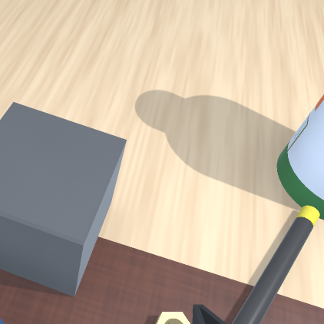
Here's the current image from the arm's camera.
Find the gripper-frame vertical offset from the pointing axis to the cube. Answer in meters. Reply in plain English.
0.040 metres up in the tool frame.
Given the gripper's current pointing direction, how far ahead of the fingertips is the pen? Answer in meters. Reply in plain English.
Still 0.047 metres.
From the tips of the fingers, how far forward along the approach axis is the cube? Answer in meters. Reply in plain English.
Estimated 0.022 metres.
So is the cube left of the fingers, or right of them? Reply in plain English.
The answer is left.
